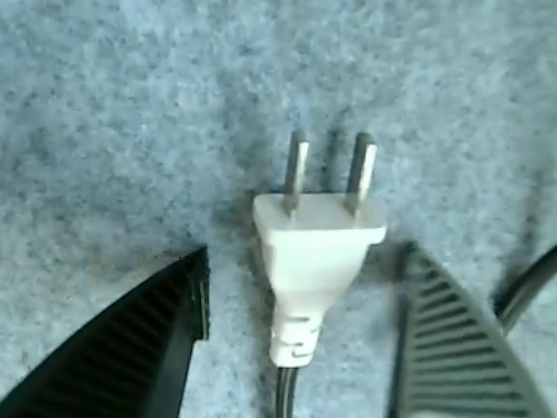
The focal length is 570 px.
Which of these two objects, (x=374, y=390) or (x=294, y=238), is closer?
(x=294, y=238)

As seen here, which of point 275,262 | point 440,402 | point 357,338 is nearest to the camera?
point 440,402

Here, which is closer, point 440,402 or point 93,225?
point 440,402

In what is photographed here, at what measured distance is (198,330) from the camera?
120 millimetres

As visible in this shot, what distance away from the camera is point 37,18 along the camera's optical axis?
94 mm

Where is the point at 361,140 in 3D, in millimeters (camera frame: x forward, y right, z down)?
(106, 15, -13)

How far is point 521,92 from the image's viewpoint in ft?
0.343

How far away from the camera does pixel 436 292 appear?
0.106 m

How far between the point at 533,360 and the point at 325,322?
4.9cm

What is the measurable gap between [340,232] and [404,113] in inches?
0.97

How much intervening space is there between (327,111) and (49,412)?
0.068 meters

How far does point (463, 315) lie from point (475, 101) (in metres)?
0.038

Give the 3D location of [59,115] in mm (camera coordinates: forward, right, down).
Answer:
(102, -40, -17)

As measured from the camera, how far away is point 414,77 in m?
0.102

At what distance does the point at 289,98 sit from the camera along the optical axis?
10.3 centimetres

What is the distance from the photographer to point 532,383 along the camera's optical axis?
8.8 centimetres

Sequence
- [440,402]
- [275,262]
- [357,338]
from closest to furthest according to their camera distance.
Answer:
1. [440,402]
2. [275,262]
3. [357,338]

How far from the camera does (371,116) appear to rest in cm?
10.5

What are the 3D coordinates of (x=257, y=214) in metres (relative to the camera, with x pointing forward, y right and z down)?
(0.108, -0.004, 0.001)

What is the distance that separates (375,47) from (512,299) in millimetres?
63

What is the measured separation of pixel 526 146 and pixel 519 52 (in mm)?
18

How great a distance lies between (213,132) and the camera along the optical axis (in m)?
0.105

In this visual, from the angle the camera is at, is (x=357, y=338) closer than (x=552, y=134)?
No
